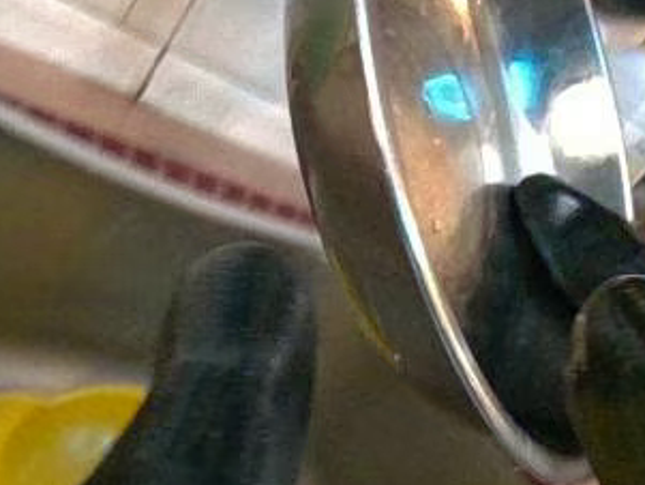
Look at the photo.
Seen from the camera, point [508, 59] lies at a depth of 10.9 inches.
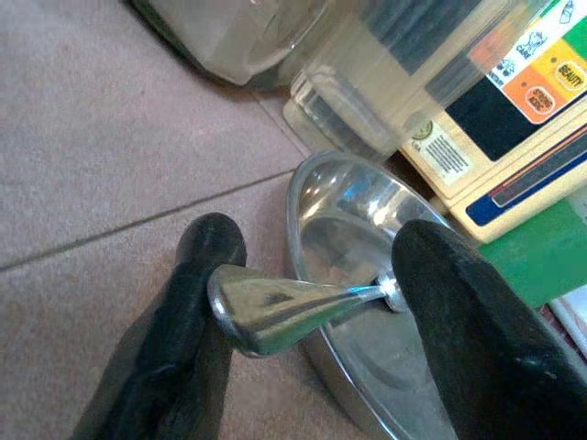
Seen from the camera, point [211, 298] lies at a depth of 2.7 inches.
